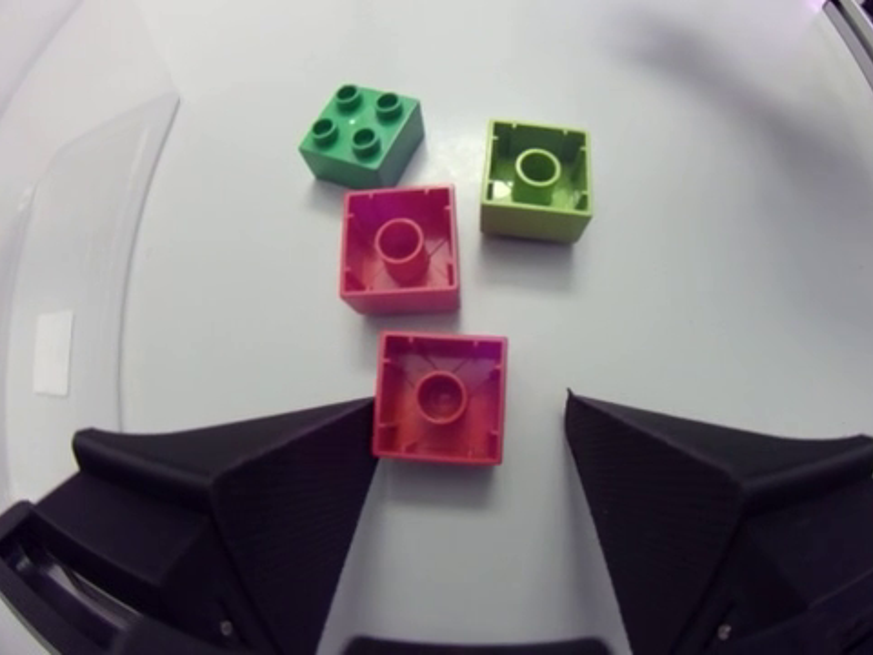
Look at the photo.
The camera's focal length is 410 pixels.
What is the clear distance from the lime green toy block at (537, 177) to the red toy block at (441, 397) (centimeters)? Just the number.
3.4
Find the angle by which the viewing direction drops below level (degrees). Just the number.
77
